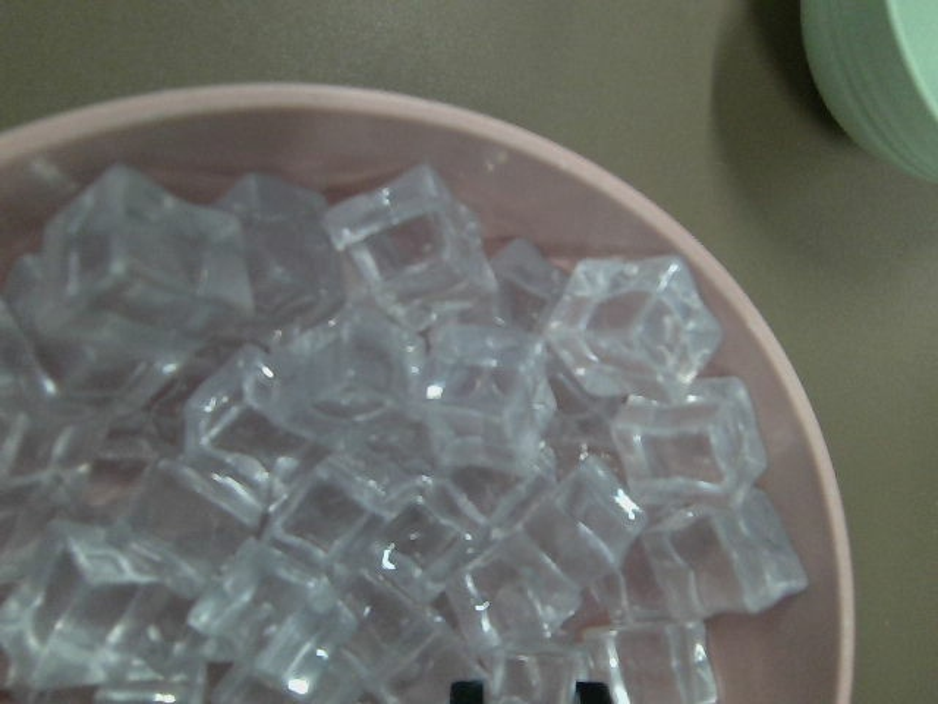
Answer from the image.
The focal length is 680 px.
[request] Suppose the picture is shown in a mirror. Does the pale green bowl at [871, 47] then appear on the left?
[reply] yes
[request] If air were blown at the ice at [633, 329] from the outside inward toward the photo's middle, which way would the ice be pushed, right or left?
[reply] left
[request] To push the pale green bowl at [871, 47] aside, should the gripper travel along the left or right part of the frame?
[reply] right
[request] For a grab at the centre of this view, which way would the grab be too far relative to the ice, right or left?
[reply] left
